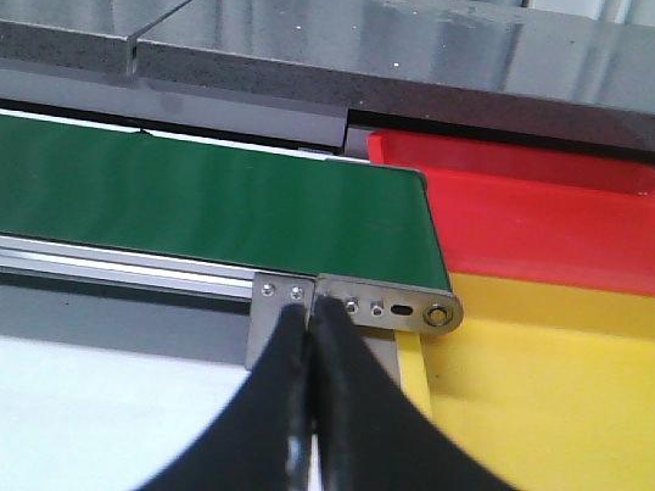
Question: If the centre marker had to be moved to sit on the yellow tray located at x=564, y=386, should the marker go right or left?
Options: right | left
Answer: right

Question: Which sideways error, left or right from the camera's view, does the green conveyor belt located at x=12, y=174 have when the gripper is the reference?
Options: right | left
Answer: left

